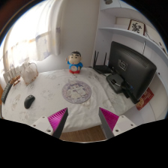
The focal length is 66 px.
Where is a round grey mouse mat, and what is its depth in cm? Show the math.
Position in the image: (76, 91)
Endpoints: (61, 91), (91, 91)
Size in the image = 91 - 61 = 30 px
Real size ≈ 22.4 cm
Depth = focal length * real size / size in the image = 66 * 22.4 / 30 = 49.3 cm
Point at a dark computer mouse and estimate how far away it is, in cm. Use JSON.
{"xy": [29, 100], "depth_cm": 32.8}
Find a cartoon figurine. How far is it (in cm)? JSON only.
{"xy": [75, 63], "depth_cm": 55.4}
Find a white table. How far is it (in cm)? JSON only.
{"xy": [52, 94], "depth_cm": 44.4}
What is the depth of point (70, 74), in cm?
64.0
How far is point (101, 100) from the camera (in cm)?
45.3
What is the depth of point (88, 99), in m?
0.452
